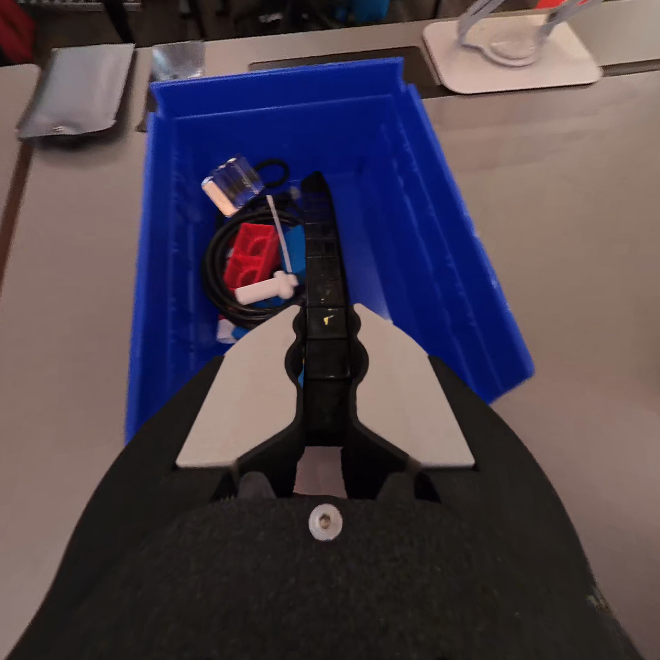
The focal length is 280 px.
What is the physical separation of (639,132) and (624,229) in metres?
0.168

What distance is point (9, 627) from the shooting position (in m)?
0.191

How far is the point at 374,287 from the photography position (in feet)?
0.915

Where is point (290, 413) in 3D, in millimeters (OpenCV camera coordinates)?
(-11, 22, 74)

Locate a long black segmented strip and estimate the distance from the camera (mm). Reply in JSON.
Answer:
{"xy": [323, 257], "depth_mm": 159}

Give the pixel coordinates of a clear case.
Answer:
(233, 185)

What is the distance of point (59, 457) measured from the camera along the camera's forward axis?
0.745 feet

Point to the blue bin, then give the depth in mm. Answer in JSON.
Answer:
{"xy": [411, 221], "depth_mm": 246}

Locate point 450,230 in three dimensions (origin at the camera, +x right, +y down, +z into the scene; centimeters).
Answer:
(8.8, -7.3, 20.1)

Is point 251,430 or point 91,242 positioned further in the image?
point 91,242

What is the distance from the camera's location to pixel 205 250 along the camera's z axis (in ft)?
0.793

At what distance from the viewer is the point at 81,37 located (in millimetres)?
1544

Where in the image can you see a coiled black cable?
(214, 271)

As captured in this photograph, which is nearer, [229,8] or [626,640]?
[626,640]

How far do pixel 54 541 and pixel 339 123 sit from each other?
0.429 metres

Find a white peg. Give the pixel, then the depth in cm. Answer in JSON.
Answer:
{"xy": [266, 287], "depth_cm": 21.9}

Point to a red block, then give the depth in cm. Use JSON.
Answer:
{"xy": [252, 255], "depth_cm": 25.6}

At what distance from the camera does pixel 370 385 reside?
83 mm

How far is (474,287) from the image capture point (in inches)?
7.31

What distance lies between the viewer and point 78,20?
5.240 ft

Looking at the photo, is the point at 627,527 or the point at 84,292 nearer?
the point at 627,527

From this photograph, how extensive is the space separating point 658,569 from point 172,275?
415 millimetres

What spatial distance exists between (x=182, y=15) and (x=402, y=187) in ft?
7.710
